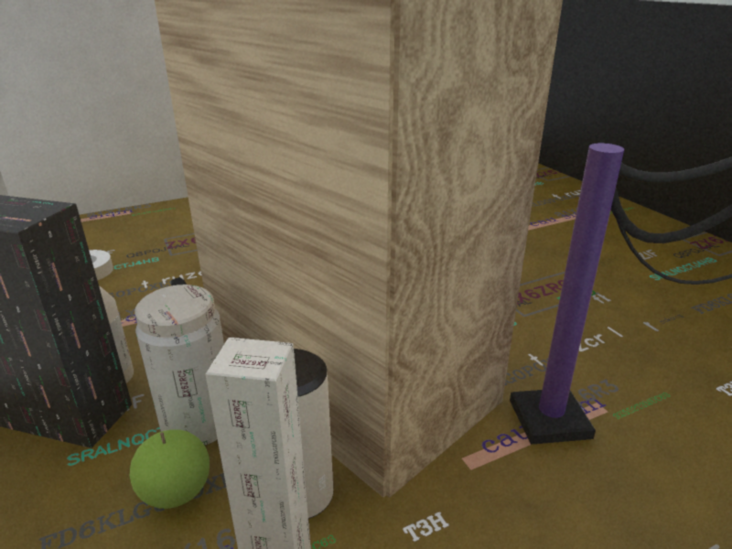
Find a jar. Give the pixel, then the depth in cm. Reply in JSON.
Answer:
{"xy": [180, 356], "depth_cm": 45.0}

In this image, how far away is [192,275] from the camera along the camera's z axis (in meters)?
0.786

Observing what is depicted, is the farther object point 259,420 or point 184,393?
point 184,393

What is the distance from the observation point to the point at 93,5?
85.9 centimetres

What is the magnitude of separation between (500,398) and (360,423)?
17.5cm

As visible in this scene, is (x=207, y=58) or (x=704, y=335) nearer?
(x=207, y=58)

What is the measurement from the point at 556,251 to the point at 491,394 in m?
0.389

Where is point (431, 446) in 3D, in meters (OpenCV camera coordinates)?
(0.057, 0.149, 0.479)

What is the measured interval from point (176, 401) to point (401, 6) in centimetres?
35.8

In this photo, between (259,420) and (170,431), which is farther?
(170,431)

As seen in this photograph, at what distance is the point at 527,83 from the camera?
38.6 centimetres

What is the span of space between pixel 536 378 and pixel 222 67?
428 millimetres

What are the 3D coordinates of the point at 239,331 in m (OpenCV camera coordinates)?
(-0.126, 0.057, 0.551)

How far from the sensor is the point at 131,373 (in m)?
0.592

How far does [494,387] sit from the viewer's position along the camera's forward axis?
20.91 inches

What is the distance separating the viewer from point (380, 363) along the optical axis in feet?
1.294

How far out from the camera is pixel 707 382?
0.581 metres

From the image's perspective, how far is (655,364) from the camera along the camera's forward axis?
0.607 metres
